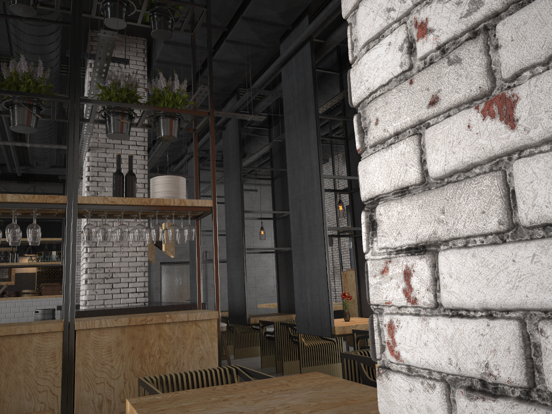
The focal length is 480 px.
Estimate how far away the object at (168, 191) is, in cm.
454.0
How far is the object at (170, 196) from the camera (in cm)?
453.0
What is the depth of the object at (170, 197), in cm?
452.7
